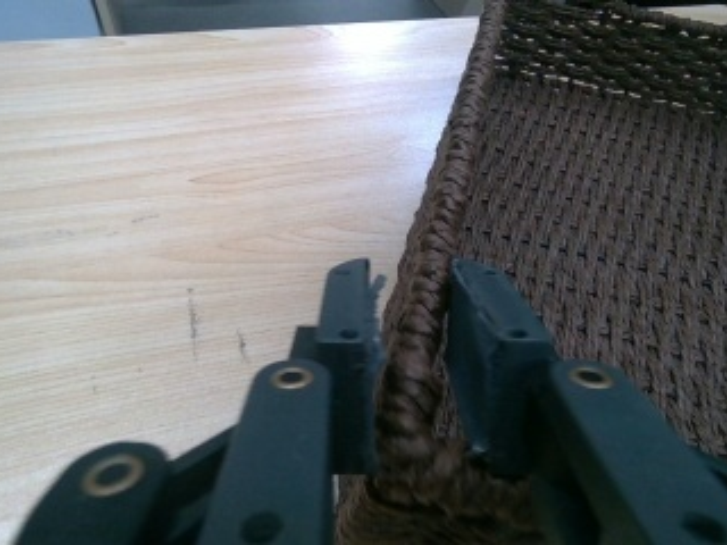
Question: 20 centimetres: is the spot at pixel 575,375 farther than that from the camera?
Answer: No

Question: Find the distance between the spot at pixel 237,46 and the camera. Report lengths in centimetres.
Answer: 39.5

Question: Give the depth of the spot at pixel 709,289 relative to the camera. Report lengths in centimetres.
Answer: 25.1

